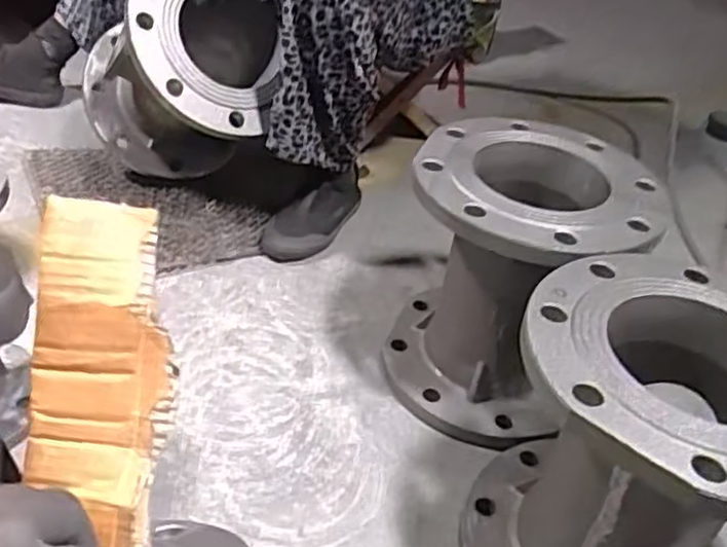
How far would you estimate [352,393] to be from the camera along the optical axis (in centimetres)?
91.1

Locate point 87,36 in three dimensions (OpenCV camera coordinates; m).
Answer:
(-0.534, -0.459, 1.404)

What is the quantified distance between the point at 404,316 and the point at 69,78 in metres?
0.890

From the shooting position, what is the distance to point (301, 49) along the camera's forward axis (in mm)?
942

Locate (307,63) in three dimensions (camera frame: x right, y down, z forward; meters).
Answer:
(-0.074, -0.277, 0.956)

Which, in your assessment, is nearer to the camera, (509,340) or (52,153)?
(509,340)

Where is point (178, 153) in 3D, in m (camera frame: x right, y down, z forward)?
(-0.314, -0.203, 1.229)

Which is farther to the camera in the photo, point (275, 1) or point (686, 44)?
point (686, 44)

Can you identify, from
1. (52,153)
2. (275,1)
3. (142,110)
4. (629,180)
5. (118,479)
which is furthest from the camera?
(52,153)

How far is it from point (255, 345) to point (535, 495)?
16.14 inches

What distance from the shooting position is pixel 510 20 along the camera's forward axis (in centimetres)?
171.0

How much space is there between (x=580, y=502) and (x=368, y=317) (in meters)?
0.417

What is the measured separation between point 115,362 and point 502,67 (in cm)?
148.2

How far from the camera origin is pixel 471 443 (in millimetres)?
849

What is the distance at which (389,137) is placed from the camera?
139.7 cm

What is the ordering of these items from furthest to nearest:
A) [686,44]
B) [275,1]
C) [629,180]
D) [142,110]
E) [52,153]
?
1. [686,44]
2. [52,153]
3. [142,110]
4. [275,1]
5. [629,180]

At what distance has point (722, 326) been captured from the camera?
23.72 inches

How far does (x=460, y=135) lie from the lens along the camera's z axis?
0.835m

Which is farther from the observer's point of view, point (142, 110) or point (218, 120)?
point (142, 110)

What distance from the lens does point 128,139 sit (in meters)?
1.229

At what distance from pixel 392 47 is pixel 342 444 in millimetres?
576

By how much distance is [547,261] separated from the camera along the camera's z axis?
0.673 m

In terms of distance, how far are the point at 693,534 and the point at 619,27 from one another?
1.158 m
